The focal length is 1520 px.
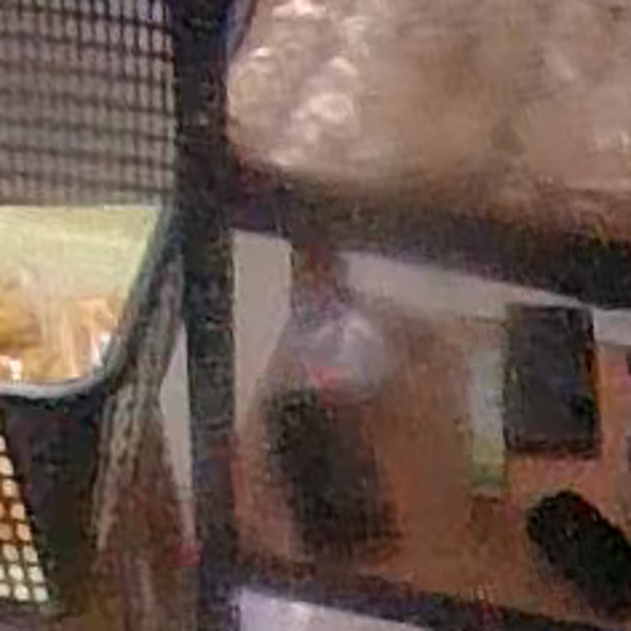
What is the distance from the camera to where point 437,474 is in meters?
1.314

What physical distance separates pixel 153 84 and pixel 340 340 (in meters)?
0.308

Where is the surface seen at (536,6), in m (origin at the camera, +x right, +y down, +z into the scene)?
(0.158, -0.221, 1.072)

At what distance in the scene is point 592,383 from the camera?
1.268 metres

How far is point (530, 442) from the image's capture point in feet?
4.197

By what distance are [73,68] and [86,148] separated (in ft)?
0.270

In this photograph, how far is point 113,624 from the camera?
1.439 metres

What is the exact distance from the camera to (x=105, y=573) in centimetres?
142.5

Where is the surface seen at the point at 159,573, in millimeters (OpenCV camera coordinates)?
(-138, 230, 1419)

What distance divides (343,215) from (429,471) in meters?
0.398

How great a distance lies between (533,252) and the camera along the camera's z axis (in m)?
0.948

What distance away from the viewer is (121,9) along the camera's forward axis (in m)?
1.363

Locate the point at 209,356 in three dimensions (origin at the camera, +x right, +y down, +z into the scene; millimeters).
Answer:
(-88, 34, 1308)

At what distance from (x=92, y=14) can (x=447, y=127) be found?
537 mm

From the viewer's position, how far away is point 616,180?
90.8 cm

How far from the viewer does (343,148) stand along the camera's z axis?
94.9 cm

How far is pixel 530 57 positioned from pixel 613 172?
0.184 metres

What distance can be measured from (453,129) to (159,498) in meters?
0.581
